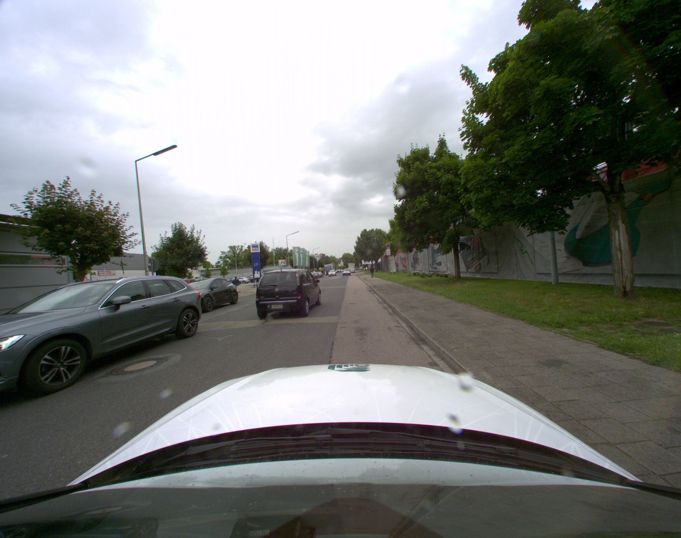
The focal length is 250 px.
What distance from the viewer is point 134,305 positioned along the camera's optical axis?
196 inches

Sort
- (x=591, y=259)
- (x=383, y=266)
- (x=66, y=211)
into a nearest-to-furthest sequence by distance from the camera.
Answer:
(x=591, y=259) → (x=66, y=211) → (x=383, y=266)

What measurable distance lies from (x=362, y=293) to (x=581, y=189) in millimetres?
11287

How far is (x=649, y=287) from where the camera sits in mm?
7564

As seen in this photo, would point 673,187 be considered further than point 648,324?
Yes

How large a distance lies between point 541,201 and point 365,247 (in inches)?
2000

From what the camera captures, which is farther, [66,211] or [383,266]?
[383,266]

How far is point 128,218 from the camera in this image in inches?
524

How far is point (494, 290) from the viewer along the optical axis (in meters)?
9.74

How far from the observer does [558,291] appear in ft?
26.5

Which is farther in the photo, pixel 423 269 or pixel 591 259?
pixel 423 269

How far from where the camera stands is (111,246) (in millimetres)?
12626

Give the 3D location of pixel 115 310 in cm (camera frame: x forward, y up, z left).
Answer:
(468, -78, 423)

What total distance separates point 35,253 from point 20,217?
3.87m

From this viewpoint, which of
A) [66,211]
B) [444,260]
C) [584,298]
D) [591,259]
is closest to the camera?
[584,298]

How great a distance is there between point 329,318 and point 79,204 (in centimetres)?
1317

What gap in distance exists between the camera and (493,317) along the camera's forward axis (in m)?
6.13

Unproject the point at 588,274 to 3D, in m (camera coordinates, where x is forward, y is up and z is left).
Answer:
(9.58, -0.26, -9.15)

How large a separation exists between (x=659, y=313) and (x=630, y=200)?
16.8 feet

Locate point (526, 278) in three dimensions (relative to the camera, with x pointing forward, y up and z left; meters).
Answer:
(13.09, -0.54, -9.30)

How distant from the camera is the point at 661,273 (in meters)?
7.37

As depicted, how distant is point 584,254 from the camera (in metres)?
9.70

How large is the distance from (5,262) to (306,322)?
63.1ft
